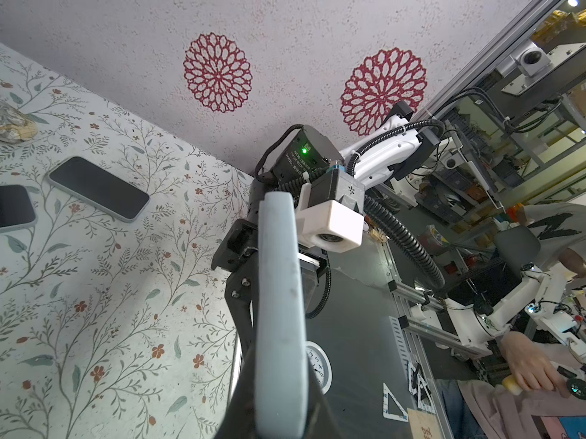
Between the spot at (x=510, y=415) and the spot at (x=277, y=137), the one closer to the camera is the spot at (x=277, y=137).
Between the spot at (x=375, y=128) and the spot at (x=107, y=328), the one that lies farther from the camera is the spot at (x=375, y=128).
As the crow flies, the spot at (x=115, y=145) to the spot at (x=472, y=393) is 155.2 centimetres.
